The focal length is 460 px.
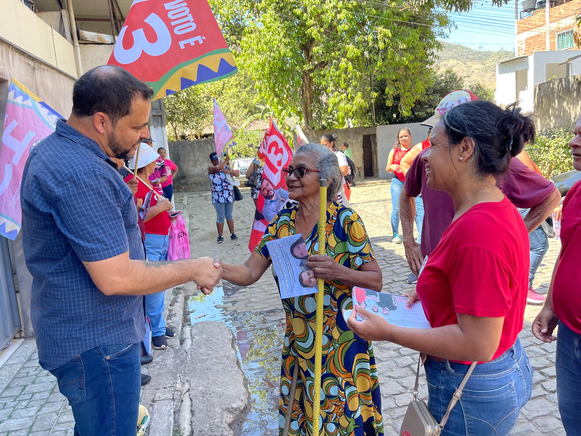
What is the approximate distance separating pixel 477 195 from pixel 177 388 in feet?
10.7

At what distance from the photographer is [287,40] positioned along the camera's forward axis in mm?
17298

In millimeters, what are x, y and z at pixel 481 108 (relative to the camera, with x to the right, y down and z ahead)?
(680, -387, 1607)

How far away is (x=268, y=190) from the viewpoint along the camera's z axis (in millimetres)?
6581

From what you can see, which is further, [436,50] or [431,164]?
[436,50]

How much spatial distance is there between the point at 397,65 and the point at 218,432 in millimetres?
16743

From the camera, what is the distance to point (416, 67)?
17.9m

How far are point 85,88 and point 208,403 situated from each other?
2822 millimetres

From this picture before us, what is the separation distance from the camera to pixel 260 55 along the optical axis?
17584 mm

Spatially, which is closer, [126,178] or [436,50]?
[126,178]

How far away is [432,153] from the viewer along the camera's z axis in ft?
5.57

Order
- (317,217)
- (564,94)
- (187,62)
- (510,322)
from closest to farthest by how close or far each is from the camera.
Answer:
(510,322), (317,217), (187,62), (564,94)

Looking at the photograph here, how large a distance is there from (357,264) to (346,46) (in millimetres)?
15955

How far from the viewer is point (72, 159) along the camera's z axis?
5.73 feet

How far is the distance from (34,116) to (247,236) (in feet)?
21.8

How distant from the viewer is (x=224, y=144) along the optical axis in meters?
9.25

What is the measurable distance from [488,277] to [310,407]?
55.5 inches

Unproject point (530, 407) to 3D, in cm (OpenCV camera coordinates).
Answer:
(178, 141, 339)

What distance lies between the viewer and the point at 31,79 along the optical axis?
5363 millimetres

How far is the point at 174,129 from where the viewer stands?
2439 cm

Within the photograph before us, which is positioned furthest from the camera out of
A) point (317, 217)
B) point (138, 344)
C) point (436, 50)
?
point (436, 50)

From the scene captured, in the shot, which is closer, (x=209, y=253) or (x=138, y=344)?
(x=138, y=344)

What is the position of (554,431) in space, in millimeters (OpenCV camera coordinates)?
(1795, 1448, 3099)
